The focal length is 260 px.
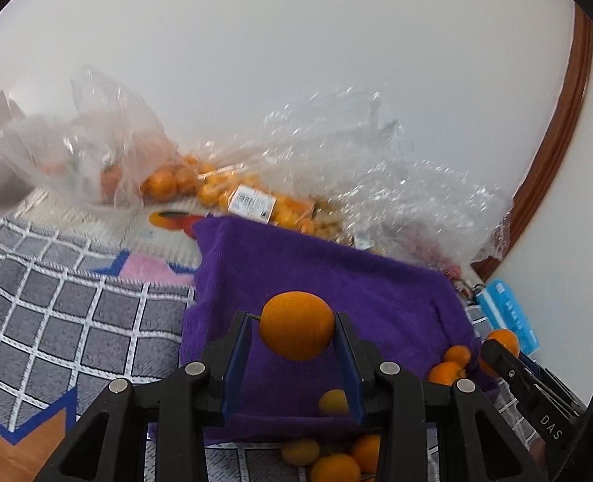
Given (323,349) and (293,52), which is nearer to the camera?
(323,349)

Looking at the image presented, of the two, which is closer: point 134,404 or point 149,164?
point 134,404

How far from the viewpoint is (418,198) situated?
1.104 feet

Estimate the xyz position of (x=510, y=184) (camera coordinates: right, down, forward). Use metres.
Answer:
(0.548, -0.153, 0.497)

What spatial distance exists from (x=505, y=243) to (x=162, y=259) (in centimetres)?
61.6

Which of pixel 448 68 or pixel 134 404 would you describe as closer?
pixel 134 404

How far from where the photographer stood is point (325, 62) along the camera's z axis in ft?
1.055

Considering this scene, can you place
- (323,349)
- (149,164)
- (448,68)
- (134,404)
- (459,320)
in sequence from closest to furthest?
(134,404) → (323,349) → (149,164) → (459,320) → (448,68)

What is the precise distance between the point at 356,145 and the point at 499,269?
1.870 feet

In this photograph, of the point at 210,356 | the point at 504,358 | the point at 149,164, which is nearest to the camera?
the point at 210,356

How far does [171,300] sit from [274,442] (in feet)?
0.454

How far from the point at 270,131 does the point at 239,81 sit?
0.341 ft

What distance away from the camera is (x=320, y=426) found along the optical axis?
0.134 metres

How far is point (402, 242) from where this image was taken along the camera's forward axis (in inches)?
14.17

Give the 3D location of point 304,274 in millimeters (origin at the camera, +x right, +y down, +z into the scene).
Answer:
(9, 37, 291)

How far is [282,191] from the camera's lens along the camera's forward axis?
1.129ft

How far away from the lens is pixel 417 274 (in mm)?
346

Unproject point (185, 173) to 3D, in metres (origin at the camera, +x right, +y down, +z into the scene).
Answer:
(-0.151, -0.093, 0.327)

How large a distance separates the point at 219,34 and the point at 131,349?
0.391 meters

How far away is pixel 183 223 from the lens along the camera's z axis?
0.287 meters

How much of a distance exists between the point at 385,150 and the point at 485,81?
294 mm

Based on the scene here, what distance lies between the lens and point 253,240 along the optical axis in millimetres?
269

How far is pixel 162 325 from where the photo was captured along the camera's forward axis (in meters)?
0.176
